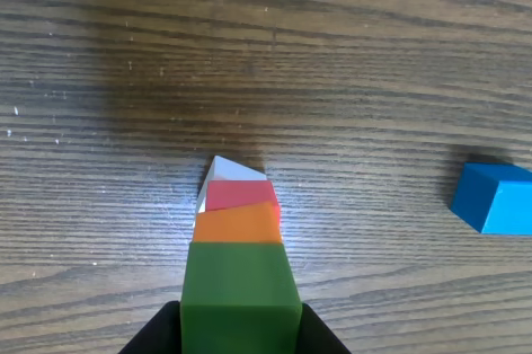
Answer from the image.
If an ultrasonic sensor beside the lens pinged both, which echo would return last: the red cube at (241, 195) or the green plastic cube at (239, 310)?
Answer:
the red cube
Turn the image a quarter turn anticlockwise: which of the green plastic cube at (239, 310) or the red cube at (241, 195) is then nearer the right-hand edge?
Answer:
the green plastic cube
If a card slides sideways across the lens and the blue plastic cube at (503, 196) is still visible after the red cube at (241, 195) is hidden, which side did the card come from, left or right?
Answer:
left
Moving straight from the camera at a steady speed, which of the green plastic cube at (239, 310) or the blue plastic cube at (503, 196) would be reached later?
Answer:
the blue plastic cube
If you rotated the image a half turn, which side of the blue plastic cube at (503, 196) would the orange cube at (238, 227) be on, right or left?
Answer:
right
